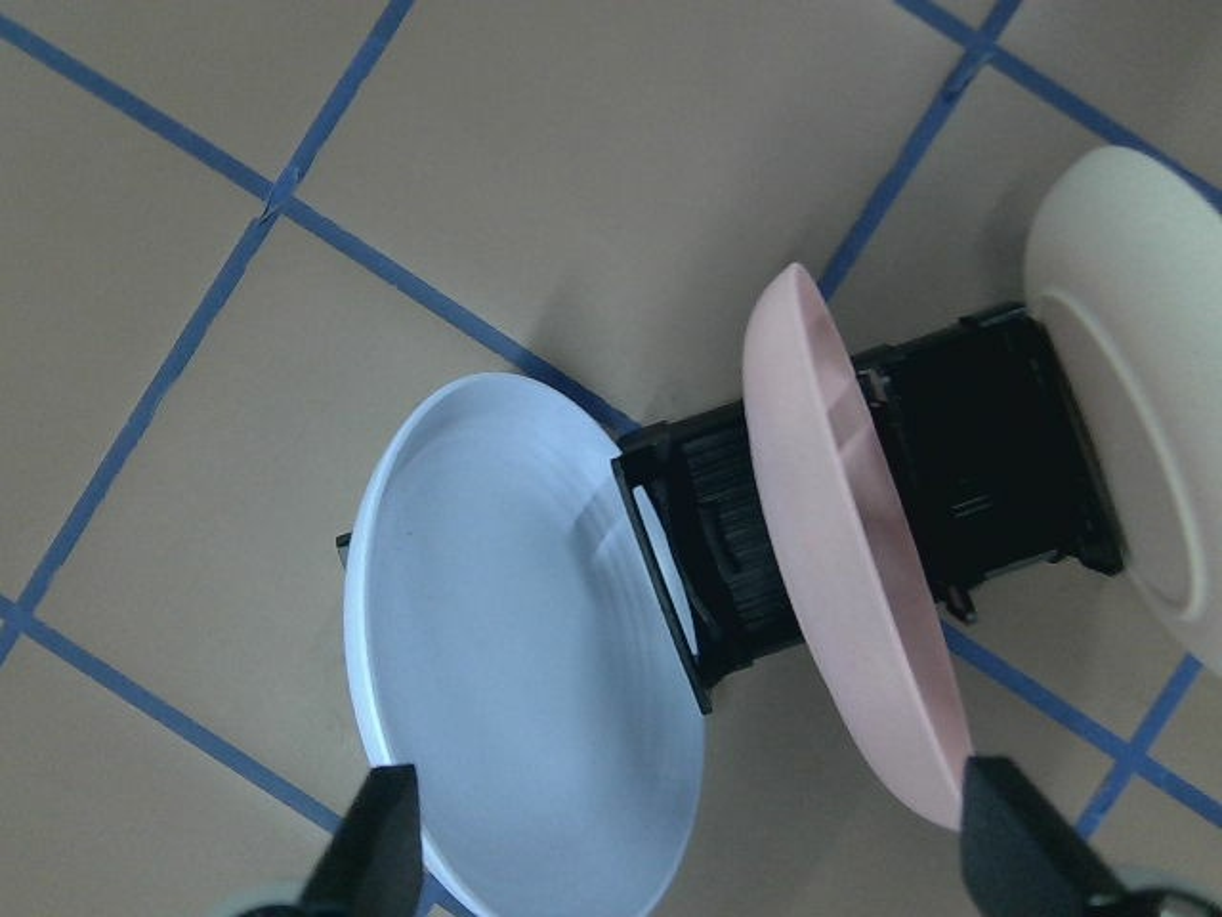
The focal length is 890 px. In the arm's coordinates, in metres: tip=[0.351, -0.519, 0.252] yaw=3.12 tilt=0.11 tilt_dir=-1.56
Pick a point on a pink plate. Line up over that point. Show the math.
Pink plate: at (841, 574)
Going straight down, the gripper lands at: (652, 597)
Gap right in the picture ≈ 0.048 m
Gap up in the picture ≈ 0.026 m
Picture right, in the arm's axes = (cos(yaw), sin(yaw)) = (cos(3.12), sin(3.12)) = (-1.000, 0.022)
Picture up, in the arm's axes = (-sin(yaw), cos(yaw)) = (-0.022, -1.000)
Move = gap right · picture right + gap up · picture up = 0.048 · (-1.000, 0.022) + 0.026 · (-0.022, -1.000) = (-0.049, -0.025) m
New position = tip + move = (0.351, -0.519) + (-0.049, -0.025) = (0.302, -0.544) m
Length of the move = √((-0.049)² + (-0.025)²) = 0.055 m
Lined up to begin with (within 0.02 m)? 0.055 ≥ 0.02, so no
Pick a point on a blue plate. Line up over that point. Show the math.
Blue plate: at (516, 650)
Going straight down, the gripper lands at: (652, 597)
Gap right in the picture ≈ -0.052 m
Gap up in the picture ≈ -0.013 m
Picture right, in the arm's axes = (cos(yaw), sin(yaw)) = (cos(3.12), sin(3.12)) = (-1.000, 0.022)
Picture up, in the arm's axes = (-sin(yaw), cos(yaw)) = (-0.022, -1.000)
Move = gap right · picture right + gap up · picture up = -0.052 · (-1.000, 0.022) + (-0.013) · (-0.022, -1.000) = (0.052, 0.012) m
New position = tip + move = (0.351, -0.519) + (0.052, 0.012) = (0.403, -0.507) m
Length of the move = √(0.052² + 0.012²) = 0.053 m
Lined up to begin with (within 0.02 m)? 0.053 ≥ 0.02, so no
